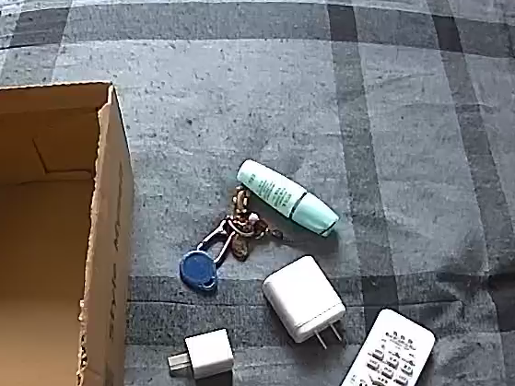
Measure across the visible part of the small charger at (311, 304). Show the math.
Physical size ≈ 4.5 cm
Edge pixels: (283, 323), (334, 290)
Size in pixels = sqrt((334 - 283)^2 + (323 - 290)^2) = 61 px
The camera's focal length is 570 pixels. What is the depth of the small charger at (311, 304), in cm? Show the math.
Distance from the camera = focal length * physical size / size in pixels = 570 * 4.5 / 61 = 42.0 cm
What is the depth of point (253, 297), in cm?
42.6
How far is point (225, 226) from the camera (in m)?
0.45
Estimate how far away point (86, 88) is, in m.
0.37
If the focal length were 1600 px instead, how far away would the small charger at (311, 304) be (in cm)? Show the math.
Distance from the camera = focal length * physical size / size in pixels = 1600 * 4.5 / 61 = 118.0 cm
